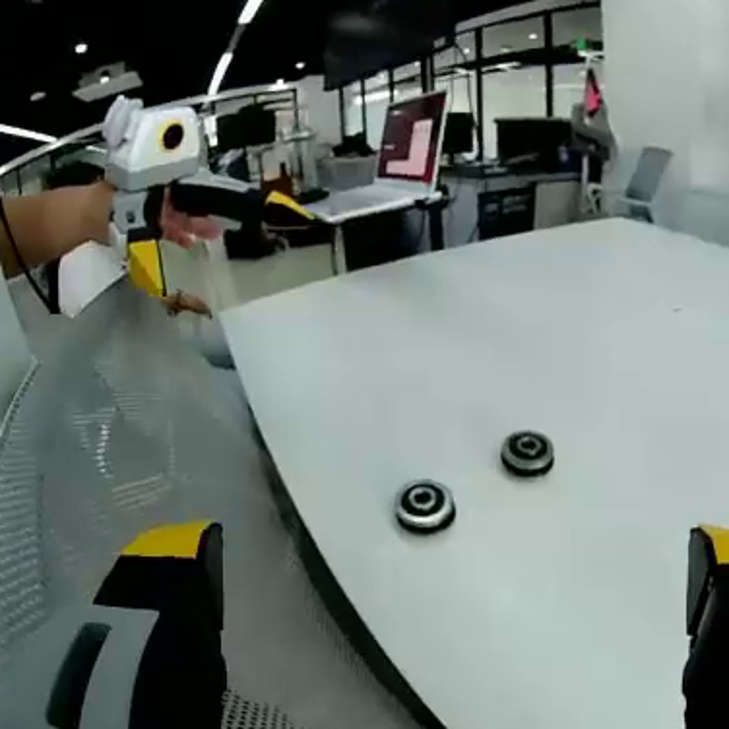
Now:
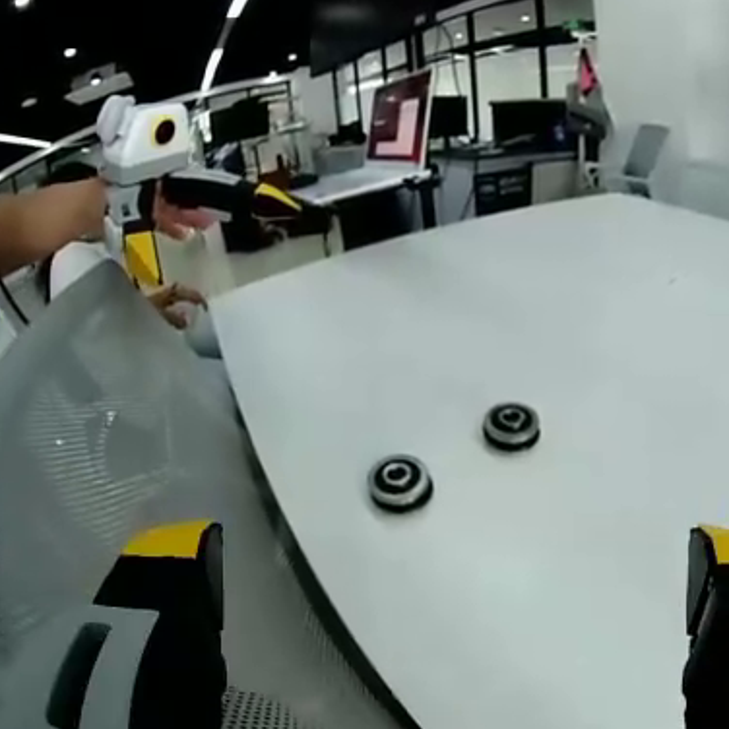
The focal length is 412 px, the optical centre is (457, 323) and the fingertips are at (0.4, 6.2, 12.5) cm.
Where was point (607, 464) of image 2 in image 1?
[618, 489]
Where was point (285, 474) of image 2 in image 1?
[309, 494]
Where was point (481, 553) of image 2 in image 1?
[503, 574]
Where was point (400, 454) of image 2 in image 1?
[425, 479]
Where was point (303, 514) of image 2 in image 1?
[329, 535]
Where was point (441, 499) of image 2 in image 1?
[463, 522]
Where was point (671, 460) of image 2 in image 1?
[677, 484]
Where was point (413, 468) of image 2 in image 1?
[438, 492]
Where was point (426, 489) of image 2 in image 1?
[449, 512]
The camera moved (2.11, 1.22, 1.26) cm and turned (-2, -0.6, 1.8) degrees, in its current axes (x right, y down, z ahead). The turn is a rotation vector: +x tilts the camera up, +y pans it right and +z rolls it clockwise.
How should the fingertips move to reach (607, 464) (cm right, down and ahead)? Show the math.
In image 1: (618, 489)
Lens distortion: too large to triangulate
Depth ≈ 26.5 cm
Right of the camera ≈ 10.6 cm
Down from the camera ≈ 9.9 cm
Offset = (right, down, depth) - fingertips = (10.6, 9.9, 26.5) - (0.4, 6.2, 12.5) = (10.2, 3.7, 14.0) cm
Between the fingers? no
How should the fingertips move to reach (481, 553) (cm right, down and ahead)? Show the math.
In image 1: (503, 574)
Lens distortion: too large to triangulate
Depth ≈ 21.7 cm
Right of the camera ≈ 1.4 cm
Down from the camera ≈ 13.6 cm
Offset = (right, down, depth) - fingertips = (1.4, 13.6, 21.7) - (0.4, 6.2, 12.5) = (1.0, 7.4, 9.2) cm
Between the fingers? no
